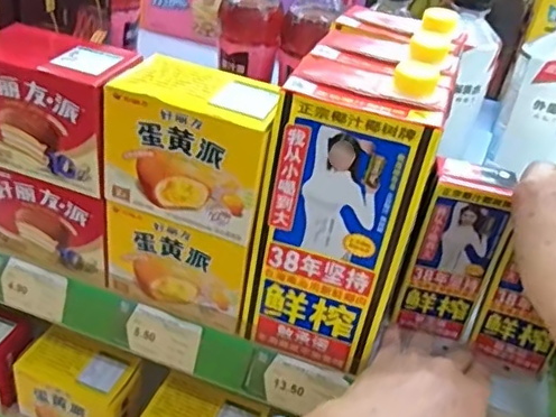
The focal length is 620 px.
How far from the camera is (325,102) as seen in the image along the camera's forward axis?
1.140 ft

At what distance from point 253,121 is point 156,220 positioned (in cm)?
10.7

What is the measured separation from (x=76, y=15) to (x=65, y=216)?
0.180 meters

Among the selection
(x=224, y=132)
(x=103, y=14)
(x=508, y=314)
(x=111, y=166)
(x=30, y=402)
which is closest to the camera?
(x=224, y=132)

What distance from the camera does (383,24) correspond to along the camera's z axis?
18.45 inches

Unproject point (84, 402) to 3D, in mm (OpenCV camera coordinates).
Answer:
(-184, 186, 588)

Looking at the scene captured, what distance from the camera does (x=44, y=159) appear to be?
0.428 metres

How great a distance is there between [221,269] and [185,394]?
22.3 centimetres

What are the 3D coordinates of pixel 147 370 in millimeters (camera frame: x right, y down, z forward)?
(-131, 163, 623)

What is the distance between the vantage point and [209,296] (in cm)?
44.7

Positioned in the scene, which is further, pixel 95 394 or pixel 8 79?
pixel 95 394

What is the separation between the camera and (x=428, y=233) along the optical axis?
1.445ft

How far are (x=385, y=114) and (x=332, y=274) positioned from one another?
11.4cm

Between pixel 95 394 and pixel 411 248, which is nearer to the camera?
pixel 411 248

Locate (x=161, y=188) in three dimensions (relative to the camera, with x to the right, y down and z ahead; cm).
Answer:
(-7.6, -1.3, 40.7)

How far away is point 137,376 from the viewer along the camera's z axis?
0.613 metres

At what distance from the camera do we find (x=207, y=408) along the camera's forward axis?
589mm

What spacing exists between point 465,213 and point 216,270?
0.568ft

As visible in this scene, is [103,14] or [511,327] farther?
[103,14]

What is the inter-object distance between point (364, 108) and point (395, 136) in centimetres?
2.3

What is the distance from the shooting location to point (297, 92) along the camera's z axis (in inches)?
13.76

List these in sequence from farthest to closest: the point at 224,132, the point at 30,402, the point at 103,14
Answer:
1. the point at 30,402
2. the point at 103,14
3. the point at 224,132

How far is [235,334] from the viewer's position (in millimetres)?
458
